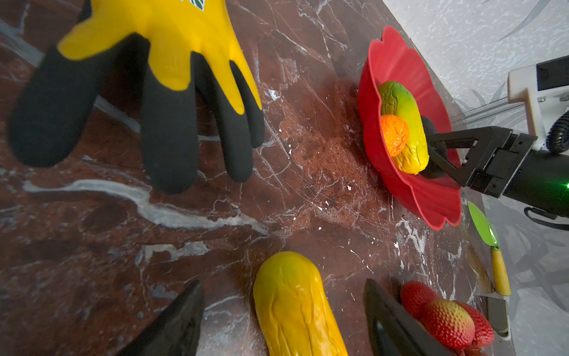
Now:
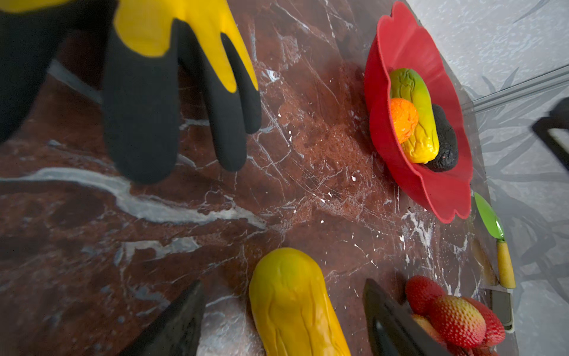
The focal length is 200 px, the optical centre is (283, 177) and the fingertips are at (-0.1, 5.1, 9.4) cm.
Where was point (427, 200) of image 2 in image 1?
[418, 208]
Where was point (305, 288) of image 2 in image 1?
[305, 287]
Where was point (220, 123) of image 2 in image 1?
[230, 141]
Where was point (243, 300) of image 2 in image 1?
[248, 301]
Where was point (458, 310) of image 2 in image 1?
[449, 312]
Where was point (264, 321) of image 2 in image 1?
[267, 318]
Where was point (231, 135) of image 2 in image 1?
[240, 151]
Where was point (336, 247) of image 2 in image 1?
[333, 252]
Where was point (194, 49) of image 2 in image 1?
[208, 77]
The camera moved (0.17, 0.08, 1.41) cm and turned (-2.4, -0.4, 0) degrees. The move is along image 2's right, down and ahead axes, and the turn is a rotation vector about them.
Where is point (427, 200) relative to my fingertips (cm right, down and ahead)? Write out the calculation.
Same point in image 1: (418, 208)
Lens distortion: small
Corrected for the turn = (418, 208) rotated by (2.4, 0.4, 0) degrees = (419, 200)
Shift in x = 419 − 427 = -8 px, too small to triangulate
Depth ≈ 18.9 cm
Right of the camera = (x − centre x) × depth / focal length = (427 − 283) × 18.9 / 200 = 13.6 cm
Down from the camera = (y − centre y) × depth / focal length = (200 − 177) × 18.9 / 200 = 2.2 cm
Offset = (right, down, depth) − fingertips = (13.6, 2.2, 18.9) − (-0.1, 5.1, 9.4) = (13.7, -2.9, 9.5) cm
Between the fingers? no
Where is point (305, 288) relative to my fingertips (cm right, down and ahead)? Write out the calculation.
Same point in image 1: (305, 287)
Lens distortion: small
Corrected for the turn = (305, 287) rotated by (2.4, 0.4, 0) degrees = (306, 276)
Shift in y = 276 − 288 = -12 px
Pixels from centre = 276 − 177 = 99 px
Depth = (focal length × move down − pixels from centre × move ahead) / shift = (200 × 0.08 − 99 × 1.41) / (-12) = (16 − 139.59) / (-12) = -123.59 / (-12) = 10.3 cm
Right of the camera ≈ 1.1 cm
Down from the camera ≈ 5.4 cm
Offset = (right, down, depth) − fingertips = (1.1, 5.4, 10.3) − (-0.1, 5.1, 9.4) = (1.2, 0.3, 0.9) cm
Between the fingers? maybe
